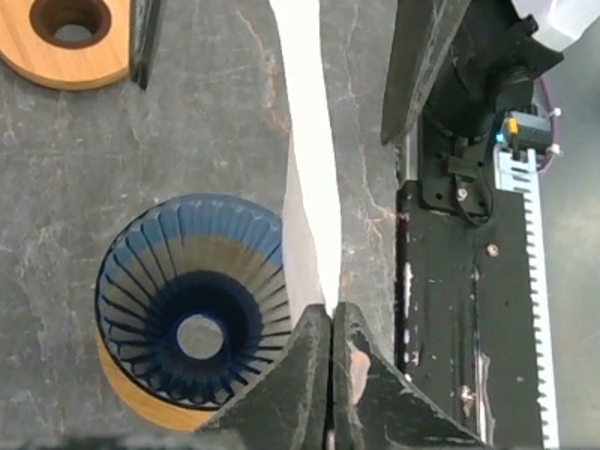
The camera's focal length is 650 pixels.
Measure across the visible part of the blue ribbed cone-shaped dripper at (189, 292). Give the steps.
True size ≈ 9.3 cm
Edges: (180, 198), (202, 408)
Size in the image = √((202 − 180)² + (408 − 198)²) = 211 px
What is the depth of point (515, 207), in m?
0.580
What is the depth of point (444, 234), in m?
0.549
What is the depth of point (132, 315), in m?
0.290
